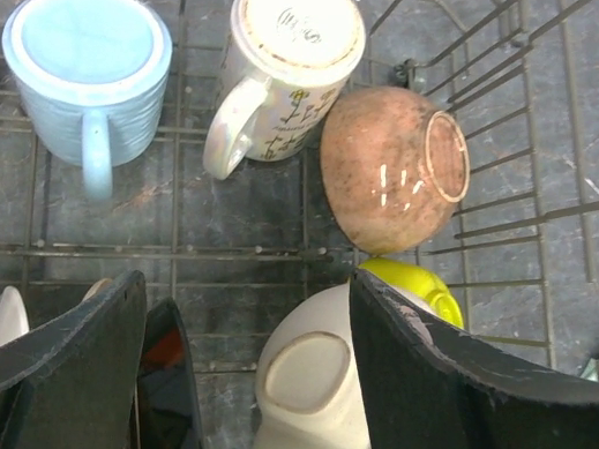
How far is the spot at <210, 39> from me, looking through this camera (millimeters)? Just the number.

446

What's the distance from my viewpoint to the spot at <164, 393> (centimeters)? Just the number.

21.3

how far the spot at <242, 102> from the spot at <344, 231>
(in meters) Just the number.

0.120

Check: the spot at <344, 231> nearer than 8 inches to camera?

no

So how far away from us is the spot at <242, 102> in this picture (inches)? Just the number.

11.8

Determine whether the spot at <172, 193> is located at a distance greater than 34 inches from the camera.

no

